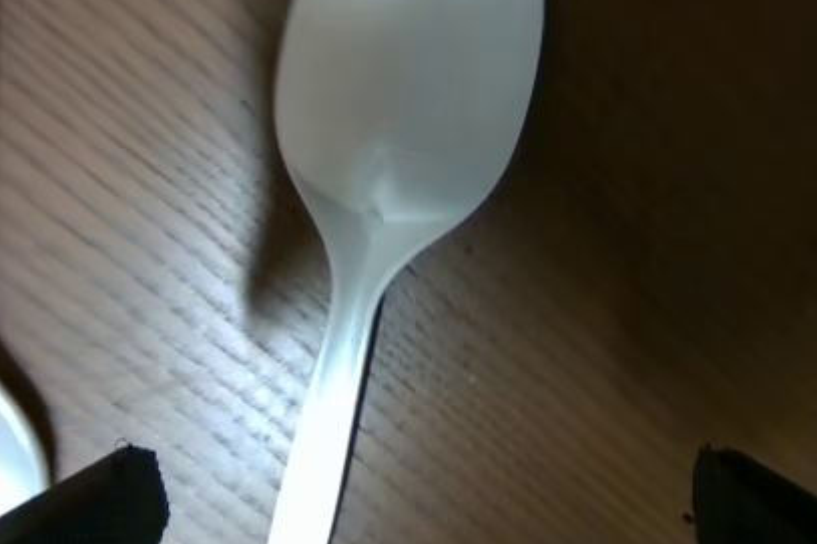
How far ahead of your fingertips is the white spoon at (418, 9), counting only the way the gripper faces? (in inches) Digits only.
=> 1.2
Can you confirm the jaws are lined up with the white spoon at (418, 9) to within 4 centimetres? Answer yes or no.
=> no
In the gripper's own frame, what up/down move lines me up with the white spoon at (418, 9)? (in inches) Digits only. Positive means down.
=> -2.5
